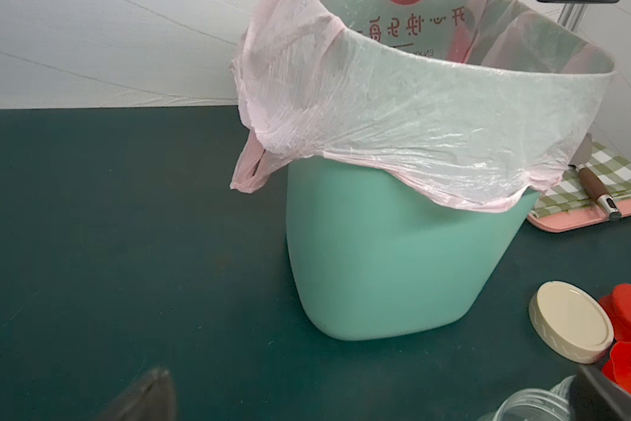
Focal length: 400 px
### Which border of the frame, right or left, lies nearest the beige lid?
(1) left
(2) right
2

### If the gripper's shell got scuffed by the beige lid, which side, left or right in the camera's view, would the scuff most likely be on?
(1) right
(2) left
1

